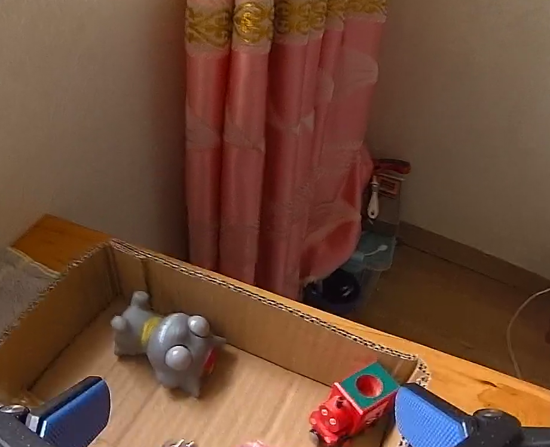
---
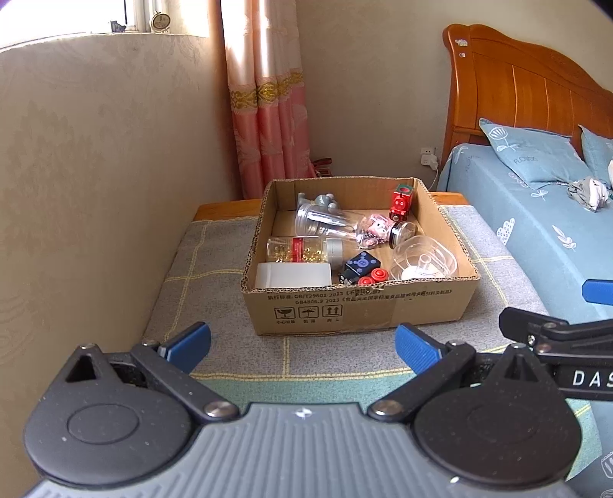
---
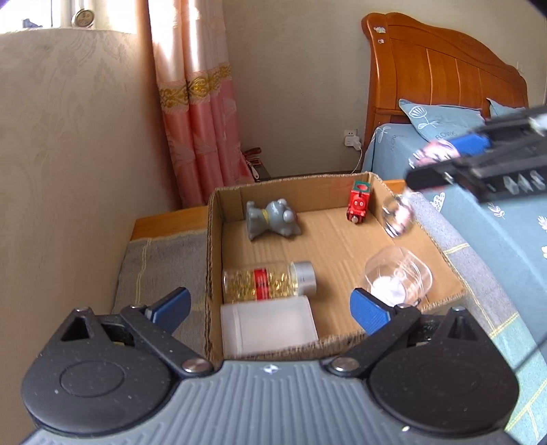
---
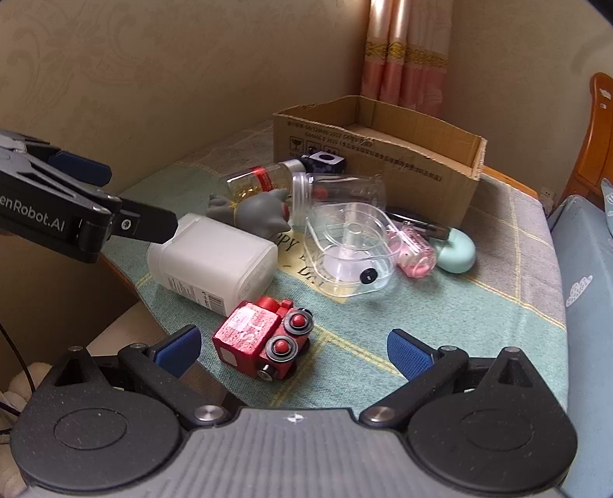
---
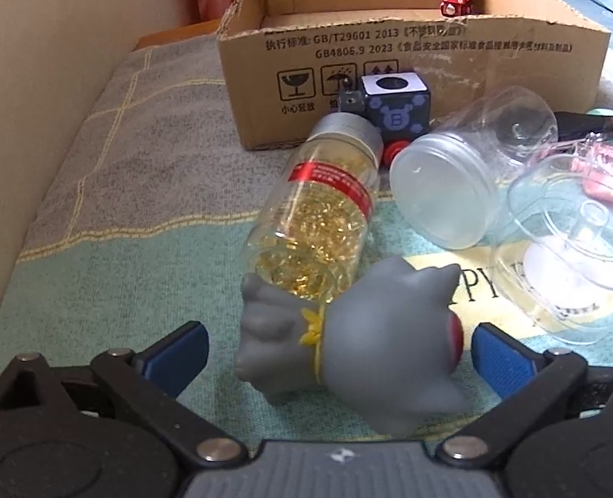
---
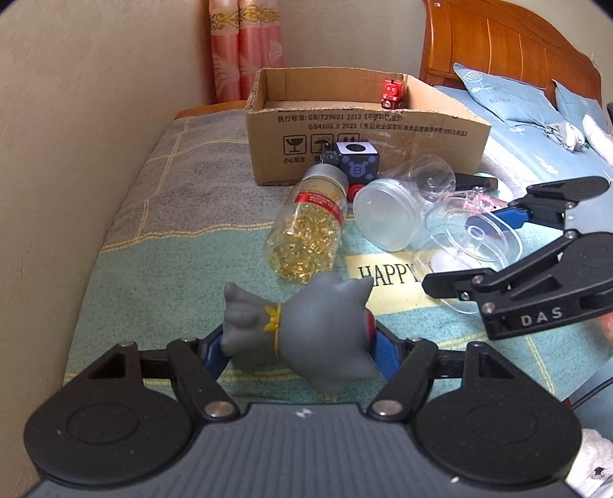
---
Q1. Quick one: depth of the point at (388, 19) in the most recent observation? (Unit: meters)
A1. 0.993m

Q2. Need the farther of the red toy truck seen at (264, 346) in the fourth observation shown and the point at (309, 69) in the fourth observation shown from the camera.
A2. the point at (309, 69) in the fourth observation shown

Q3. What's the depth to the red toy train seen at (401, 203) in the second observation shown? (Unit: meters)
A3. 0.430m

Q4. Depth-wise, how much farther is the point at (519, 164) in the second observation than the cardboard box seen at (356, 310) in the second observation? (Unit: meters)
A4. 0.593m

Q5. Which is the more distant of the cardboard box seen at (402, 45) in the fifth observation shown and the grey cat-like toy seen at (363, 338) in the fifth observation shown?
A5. the cardboard box

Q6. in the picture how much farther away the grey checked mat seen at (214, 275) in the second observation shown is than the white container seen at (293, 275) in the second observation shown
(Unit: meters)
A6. 0.079m

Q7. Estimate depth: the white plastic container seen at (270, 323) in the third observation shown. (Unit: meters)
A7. 0.216m

